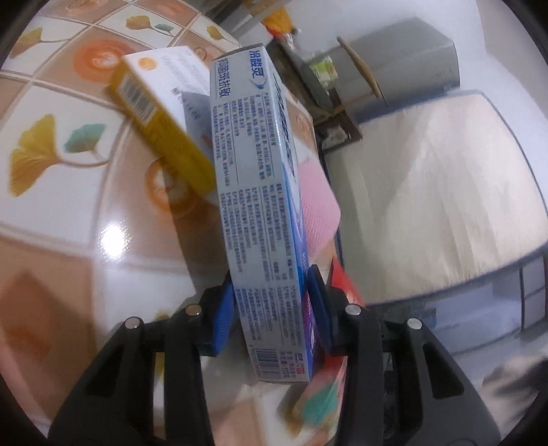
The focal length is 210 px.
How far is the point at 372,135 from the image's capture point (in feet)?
4.97

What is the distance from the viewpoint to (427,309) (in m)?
2.68

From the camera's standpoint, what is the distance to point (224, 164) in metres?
0.10

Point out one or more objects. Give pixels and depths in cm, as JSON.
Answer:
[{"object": "yellow-and-white cardboard carton", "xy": [161, 124], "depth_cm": 10.3}, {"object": "long blue-and-white cardboard toothpaste box", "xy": [253, 192], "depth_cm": 9.3}]

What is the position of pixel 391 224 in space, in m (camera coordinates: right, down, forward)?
(0.785, 0.041, 1.268)

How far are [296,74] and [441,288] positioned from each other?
1453mm

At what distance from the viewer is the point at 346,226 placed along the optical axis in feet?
4.80

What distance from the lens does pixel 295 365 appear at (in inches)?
3.83

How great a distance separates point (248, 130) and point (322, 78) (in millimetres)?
1704

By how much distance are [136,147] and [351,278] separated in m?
1.46

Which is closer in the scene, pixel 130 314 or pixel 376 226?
pixel 130 314

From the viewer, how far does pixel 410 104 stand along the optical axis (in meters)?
1.35

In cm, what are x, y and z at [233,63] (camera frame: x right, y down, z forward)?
(-2.2, -8.3, 9.0)

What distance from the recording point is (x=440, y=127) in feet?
3.80

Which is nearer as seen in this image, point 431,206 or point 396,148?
point 431,206

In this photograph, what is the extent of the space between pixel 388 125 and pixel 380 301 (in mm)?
1368

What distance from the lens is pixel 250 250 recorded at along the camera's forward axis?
0.10 m

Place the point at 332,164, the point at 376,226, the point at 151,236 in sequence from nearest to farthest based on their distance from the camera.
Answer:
the point at 151,236
the point at 376,226
the point at 332,164
